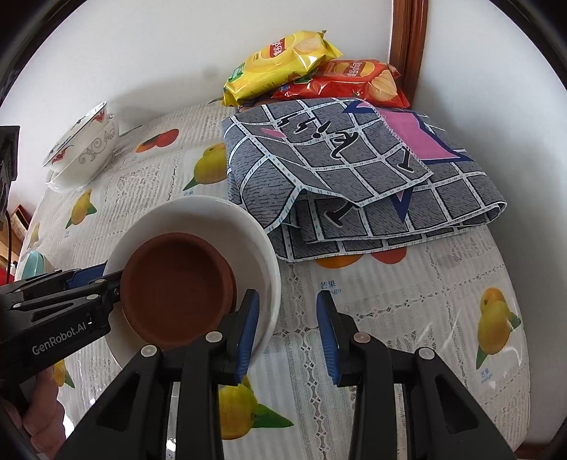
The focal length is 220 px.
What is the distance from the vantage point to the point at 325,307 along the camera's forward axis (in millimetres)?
98

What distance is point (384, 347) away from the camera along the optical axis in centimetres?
6.9

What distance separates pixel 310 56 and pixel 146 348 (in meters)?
0.322

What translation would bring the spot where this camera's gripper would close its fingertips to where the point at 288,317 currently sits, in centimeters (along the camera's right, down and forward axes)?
(0.0, 1.8, 2.1)

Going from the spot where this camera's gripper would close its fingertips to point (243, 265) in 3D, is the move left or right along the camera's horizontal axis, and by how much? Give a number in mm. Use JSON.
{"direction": "left", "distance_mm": 28}

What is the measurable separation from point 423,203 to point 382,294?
0.089 metres

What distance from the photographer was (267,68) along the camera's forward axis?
23.2 centimetres

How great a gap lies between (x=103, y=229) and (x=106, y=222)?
11 millimetres

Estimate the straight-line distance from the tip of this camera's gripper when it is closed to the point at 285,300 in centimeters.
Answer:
2.9

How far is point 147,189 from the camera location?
0.230 meters

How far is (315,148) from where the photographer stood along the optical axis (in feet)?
0.626

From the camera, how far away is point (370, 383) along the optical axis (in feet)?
0.173

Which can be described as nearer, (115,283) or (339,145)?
(115,283)

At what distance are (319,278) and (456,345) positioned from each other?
0.133m

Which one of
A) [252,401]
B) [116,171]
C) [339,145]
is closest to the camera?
[252,401]

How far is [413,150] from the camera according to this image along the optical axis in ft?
0.599

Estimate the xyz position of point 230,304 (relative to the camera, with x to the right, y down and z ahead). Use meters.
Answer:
(-0.033, 0.036, 0.118)

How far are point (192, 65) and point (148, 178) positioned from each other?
261mm

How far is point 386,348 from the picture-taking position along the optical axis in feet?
0.223

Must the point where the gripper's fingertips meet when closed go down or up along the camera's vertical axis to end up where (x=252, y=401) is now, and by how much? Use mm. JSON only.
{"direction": "down", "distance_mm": 76}

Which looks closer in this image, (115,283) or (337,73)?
(115,283)

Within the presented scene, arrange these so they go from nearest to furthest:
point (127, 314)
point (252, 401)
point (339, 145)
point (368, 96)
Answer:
point (127, 314) → point (252, 401) → point (339, 145) → point (368, 96)

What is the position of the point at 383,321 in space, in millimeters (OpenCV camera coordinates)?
(71, 59, 142)

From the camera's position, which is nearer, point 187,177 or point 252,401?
point 252,401

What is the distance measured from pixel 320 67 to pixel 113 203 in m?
0.361

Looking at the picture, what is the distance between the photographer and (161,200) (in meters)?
0.216

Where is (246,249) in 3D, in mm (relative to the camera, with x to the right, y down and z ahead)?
(-25, 5, 130)
